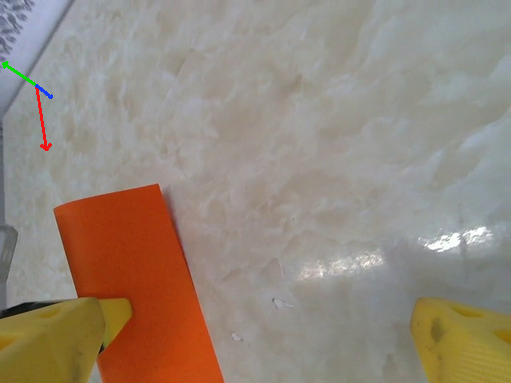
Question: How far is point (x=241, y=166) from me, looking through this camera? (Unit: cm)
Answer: 24.7cm

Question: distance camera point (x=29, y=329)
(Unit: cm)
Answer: 7.1cm

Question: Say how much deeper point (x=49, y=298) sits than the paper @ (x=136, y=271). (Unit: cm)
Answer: 22.1cm

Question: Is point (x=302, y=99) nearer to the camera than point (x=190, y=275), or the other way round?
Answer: point (x=302, y=99)

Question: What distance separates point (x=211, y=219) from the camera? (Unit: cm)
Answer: 26.5cm

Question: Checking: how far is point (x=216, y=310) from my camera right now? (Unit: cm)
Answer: 25.5cm

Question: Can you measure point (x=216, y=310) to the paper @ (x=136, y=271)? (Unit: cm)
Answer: 7.5cm

